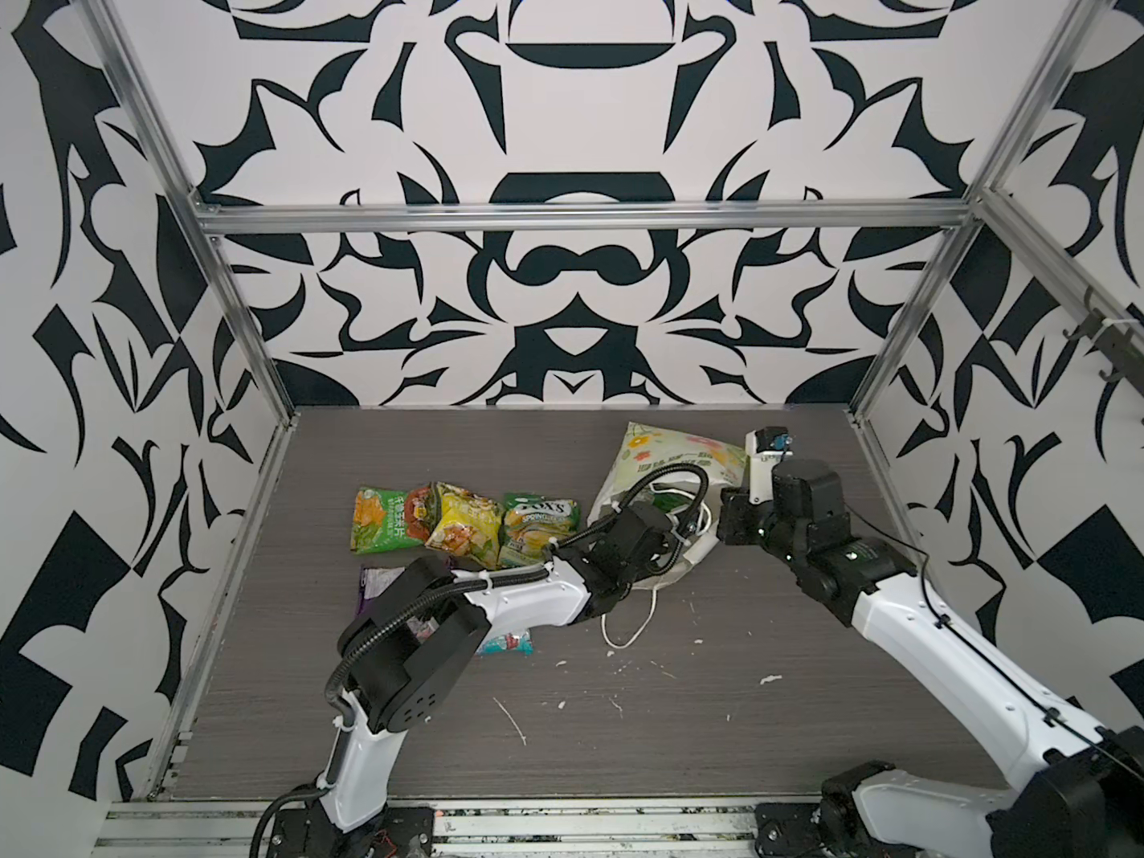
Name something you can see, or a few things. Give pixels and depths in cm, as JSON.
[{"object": "green red snack bag", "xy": [386, 520], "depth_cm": 102.4}, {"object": "yellow chips snack bag", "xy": [467, 525], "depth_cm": 97.8}, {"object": "aluminium cage frame", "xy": [1060, 278], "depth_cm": 76.6}, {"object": "aluminium front rail", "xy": [945, 841], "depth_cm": 53.6}]
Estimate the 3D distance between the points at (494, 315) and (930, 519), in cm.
85.3
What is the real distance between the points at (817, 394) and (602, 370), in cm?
44.1
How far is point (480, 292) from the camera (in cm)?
107.8
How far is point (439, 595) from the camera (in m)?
0.55
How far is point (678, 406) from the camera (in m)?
1.28
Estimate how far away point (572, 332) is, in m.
1.14
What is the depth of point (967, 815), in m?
0.50
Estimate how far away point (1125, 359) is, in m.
0.67
